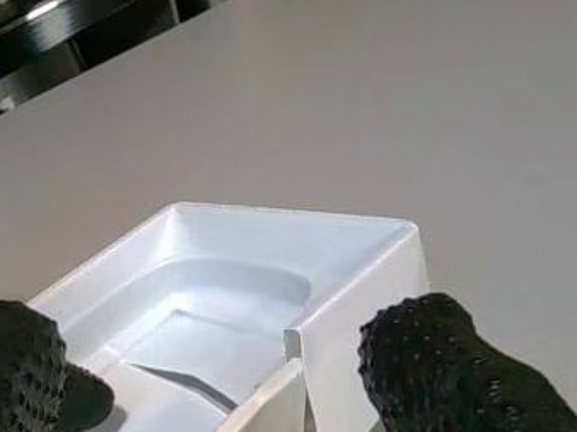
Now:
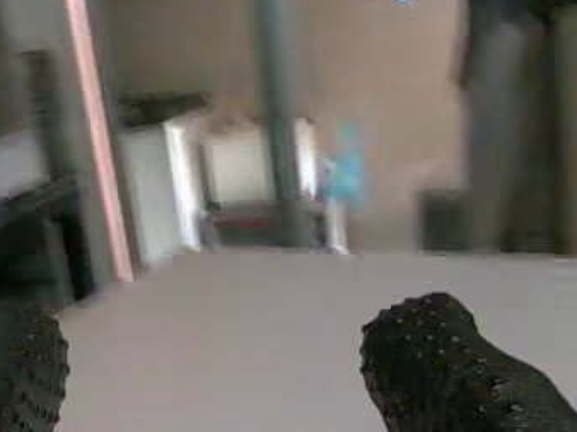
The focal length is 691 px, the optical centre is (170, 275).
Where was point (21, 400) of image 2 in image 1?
on the gripper
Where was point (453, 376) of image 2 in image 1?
on the gripper
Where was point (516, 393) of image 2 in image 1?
on the gripper
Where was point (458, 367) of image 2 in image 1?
on the gripper
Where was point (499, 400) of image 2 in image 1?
on the gripper
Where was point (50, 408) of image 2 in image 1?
on the gripper
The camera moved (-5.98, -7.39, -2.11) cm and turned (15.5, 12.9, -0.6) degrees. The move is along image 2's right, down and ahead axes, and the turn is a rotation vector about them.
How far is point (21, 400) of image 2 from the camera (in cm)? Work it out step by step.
Same point in image 1: it moves with the camera, so can't triangulate
Depth by eye ≈ 8.0 cm
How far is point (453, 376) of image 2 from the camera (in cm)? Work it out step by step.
Same point in image 1: it moves with the camera, so can't triangulate
Depth by eye ≈ 8.0 cm
